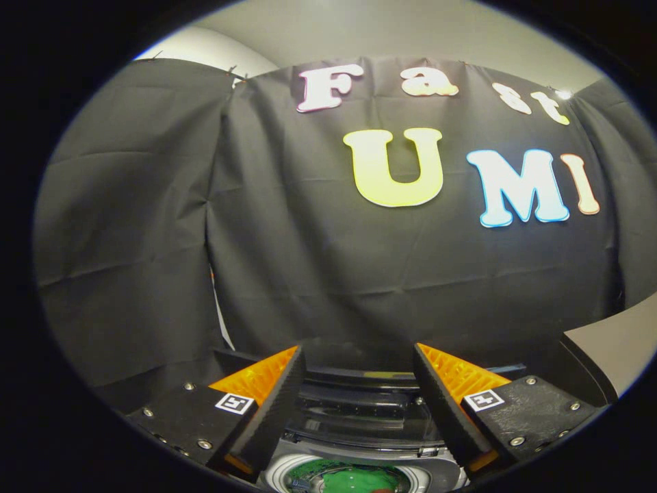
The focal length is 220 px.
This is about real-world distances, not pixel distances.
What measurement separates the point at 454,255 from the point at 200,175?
0.864 metres

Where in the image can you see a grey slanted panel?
[629, 335]

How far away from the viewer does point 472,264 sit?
0.579m

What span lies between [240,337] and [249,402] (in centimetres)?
68.2

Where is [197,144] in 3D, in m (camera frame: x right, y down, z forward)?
(-0.485, -0.415, 0.619)

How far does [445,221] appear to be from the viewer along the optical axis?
2.001 ft

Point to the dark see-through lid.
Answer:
(359, 411)

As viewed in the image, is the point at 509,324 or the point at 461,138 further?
the point at 461,138

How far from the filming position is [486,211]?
56.9 centimetres

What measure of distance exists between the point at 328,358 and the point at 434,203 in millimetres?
657

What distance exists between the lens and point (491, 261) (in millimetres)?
561

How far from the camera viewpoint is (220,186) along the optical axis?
0.653 m

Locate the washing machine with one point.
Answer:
(356, 472)

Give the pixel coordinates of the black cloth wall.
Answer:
(123,226)

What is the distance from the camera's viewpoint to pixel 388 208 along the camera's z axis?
649 millimetres

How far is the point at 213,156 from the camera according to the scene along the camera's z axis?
67.0 cm

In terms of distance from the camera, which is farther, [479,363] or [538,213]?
[479,363]

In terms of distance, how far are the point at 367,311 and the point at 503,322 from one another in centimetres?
47.0

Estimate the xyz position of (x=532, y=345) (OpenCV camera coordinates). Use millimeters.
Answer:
(724, 416, 479)

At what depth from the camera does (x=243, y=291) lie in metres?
0.630
